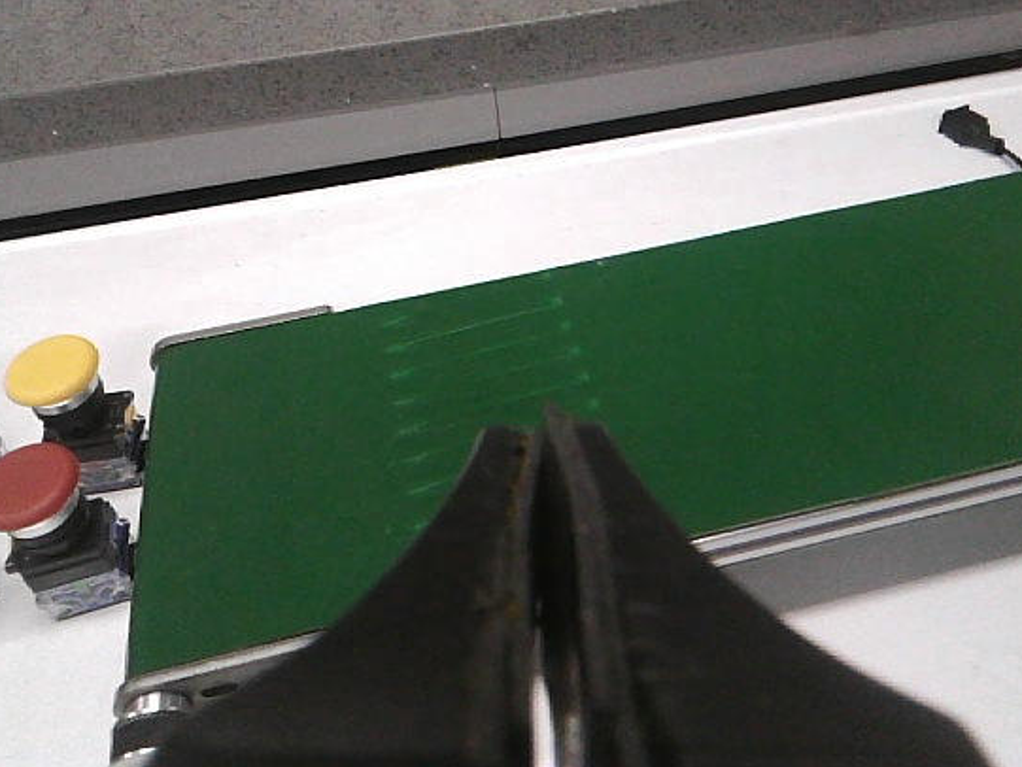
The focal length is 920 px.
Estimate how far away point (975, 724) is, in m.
0.339
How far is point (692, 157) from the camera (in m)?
0.593
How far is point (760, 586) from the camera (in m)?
0.354
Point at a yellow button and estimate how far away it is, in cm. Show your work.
Position in the image: (53, 371)
Edge pixels: (8, 370), (97, 370)
Span in pixels = 97 - 8 = 89 px
Real span ≈ 3.7 cm
Distance from the camera = focal length * real span / span in pixels = 920 * 3.7 / 89 = 38.2 cm
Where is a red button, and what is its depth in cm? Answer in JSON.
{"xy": [25, 490], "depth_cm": 34.9}
